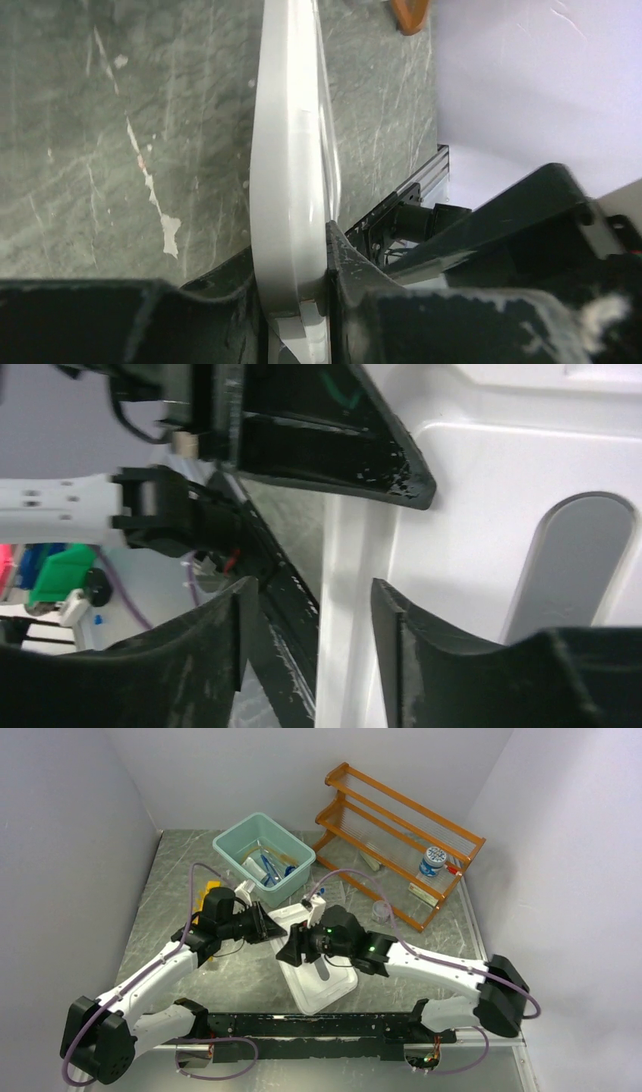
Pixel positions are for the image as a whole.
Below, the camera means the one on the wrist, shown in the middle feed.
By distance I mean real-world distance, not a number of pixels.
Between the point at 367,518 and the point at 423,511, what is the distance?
0.026 m

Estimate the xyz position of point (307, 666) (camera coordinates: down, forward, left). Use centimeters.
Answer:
(13.2, 35.4, 2.1)

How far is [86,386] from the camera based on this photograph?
1.611 feet

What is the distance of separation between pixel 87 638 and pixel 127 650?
0.801 meters

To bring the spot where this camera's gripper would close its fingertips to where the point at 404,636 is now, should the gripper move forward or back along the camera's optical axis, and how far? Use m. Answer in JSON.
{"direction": "back", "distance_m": 0.064}

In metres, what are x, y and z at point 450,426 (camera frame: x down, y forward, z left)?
(-0.049, 0.136, -0.051)

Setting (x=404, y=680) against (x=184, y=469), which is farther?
(x=184, y=469)

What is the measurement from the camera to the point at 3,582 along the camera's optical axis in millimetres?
693

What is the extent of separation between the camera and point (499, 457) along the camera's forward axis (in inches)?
5.43

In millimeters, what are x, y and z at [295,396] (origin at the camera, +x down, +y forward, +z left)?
(-52, 116, 11)

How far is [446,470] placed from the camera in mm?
141

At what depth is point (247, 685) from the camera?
40.0 cm

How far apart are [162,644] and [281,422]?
83 mm

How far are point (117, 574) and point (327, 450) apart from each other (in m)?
0.678

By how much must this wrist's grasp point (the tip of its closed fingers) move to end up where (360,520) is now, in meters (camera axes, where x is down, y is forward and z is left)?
(-0.029, -0.002, -0.021)

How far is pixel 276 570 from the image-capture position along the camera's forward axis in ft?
1.298

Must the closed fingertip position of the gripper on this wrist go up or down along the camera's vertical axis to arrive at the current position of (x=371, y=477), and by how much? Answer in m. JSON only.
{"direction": "up", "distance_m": 0.044}

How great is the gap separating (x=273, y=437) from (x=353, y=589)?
3.25 inches

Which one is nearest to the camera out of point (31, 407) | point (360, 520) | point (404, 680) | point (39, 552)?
point (404, 680)

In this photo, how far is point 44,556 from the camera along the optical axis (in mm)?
690

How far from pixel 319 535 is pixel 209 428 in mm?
257

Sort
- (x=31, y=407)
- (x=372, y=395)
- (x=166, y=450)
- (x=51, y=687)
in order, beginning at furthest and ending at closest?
(x=166, y=450), (x=31, y=407), (x=372, y=395), (x=51, y=687)

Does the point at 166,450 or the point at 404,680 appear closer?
the point at 404,680

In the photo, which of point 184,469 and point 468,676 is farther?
point 184,469

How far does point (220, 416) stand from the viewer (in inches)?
4.42

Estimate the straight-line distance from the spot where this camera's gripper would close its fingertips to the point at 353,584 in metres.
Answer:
0.024

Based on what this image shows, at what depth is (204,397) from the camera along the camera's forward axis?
11.5 cm
